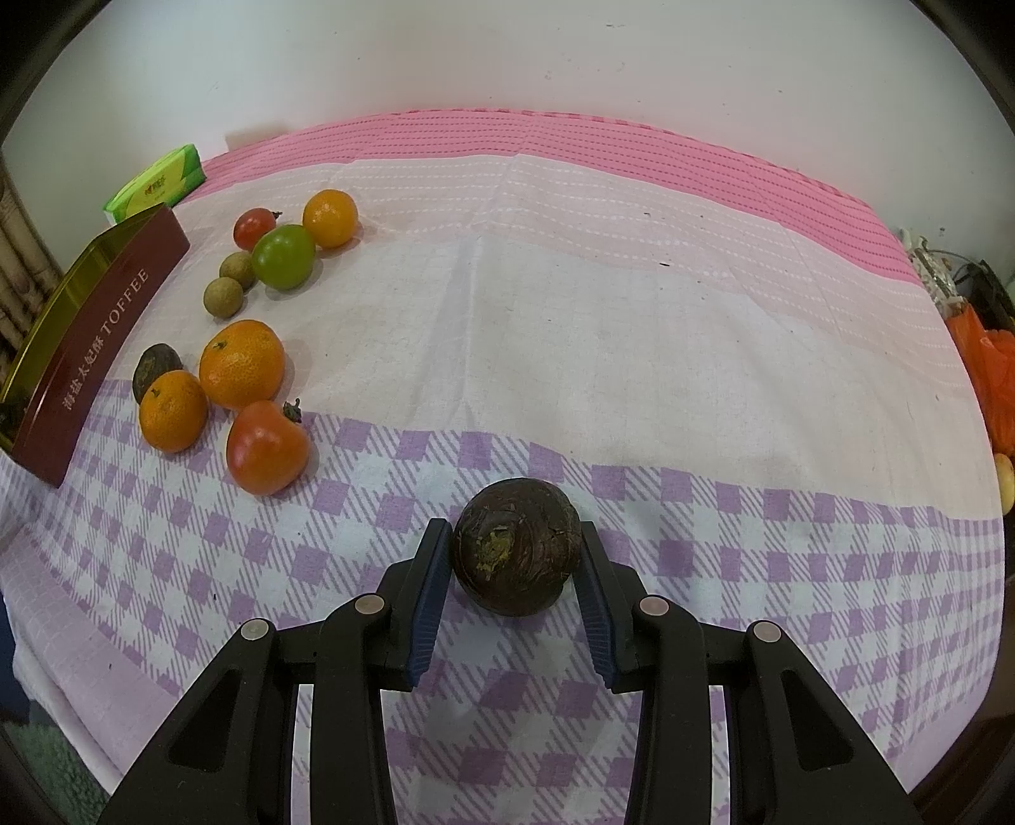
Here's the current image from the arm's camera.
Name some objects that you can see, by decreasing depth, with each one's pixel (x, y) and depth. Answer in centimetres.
small red tomato: [254, 224]; 19.0 cm
yellow-orange round fruit: [330, 217]; 17.9 cm
green round fruit: [238, 266]; 17.3 cm
green round fruit: [283, 259]; 16.6 cm
green round fruit: [222, 297]; 16.4 cm
yellow-orange round fruit: [243, 365]; 12.9 cm
red-orange tomato: [268, 447]; 11.5 cm
dark green oval fruit: [516, 545]; 10.1 cm

